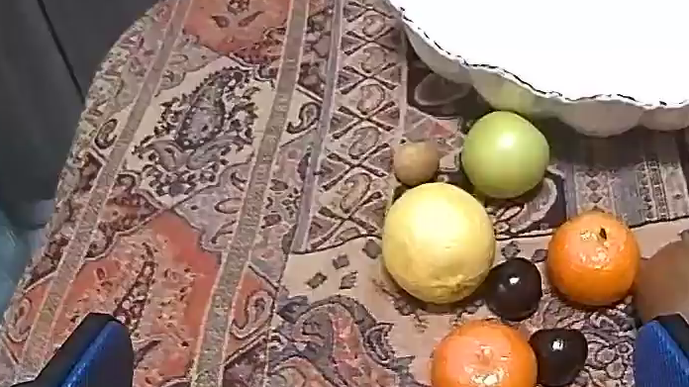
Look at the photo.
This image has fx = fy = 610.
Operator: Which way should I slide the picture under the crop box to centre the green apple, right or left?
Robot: left
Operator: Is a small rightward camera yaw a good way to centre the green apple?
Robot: yes
